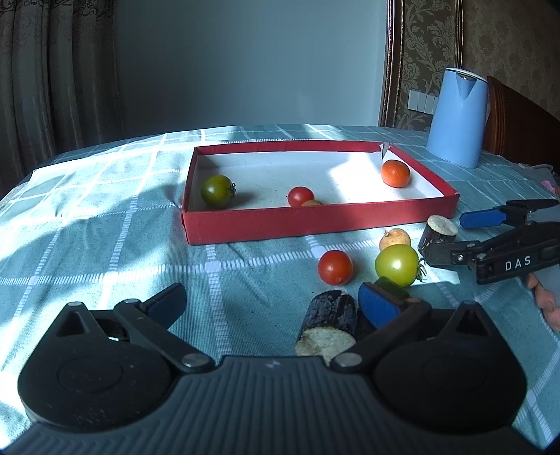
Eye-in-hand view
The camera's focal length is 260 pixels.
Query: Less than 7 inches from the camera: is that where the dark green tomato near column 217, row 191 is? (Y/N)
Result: N.
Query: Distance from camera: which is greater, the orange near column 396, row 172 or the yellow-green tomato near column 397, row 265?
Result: The orange.
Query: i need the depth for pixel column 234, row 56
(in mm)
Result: 949 millimetres.
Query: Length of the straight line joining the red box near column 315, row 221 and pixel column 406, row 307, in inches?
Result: 5.8 inches.
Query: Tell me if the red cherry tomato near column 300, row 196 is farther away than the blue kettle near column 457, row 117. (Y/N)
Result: N.
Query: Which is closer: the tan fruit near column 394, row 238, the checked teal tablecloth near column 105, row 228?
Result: The tan fruit.
